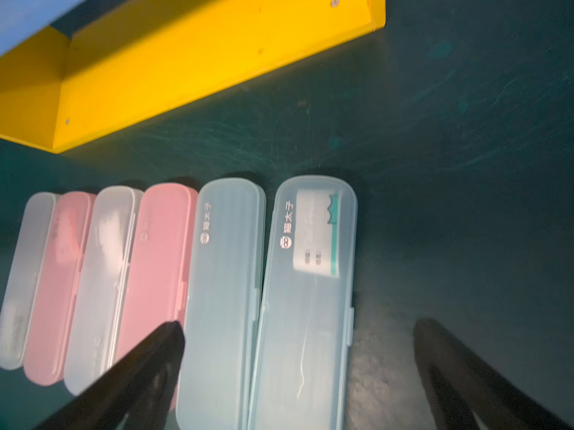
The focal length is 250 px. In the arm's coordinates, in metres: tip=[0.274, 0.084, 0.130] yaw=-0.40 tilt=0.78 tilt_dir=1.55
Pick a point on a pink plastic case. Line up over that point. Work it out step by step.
Pink plastic case: pixel (54, 302)
Spot straight below the gripper: (343, 299)
Error right in the image ≈ -0.364 m
Error up in the image ≈ -0.020 m
Image right, in the arm's axes = (cos(yaw), sin(yaw)) = (cos(-0.40), sin(-0.40)) = (0.921, -0.389)
Image up, in the arm's axes = (-sin(yaw), cos(yaw)) = (0.389, 0.921)
Move = error right × image right + error up × image up = -0.364 × (0.921, -0.389) + (-0.020) × (0.389, 0.921) = (-0.343, 0.123) m
New position = tip + move = (0.274, 0.084) + (-0.343, 0.123) = (-0.069, 0.207) m
Distance to move = √((-0.343)² + 0.123²) = 0.364 m
Lined up to begin with (within 0.02 m)? 0.364 ≥ 0.02, so no
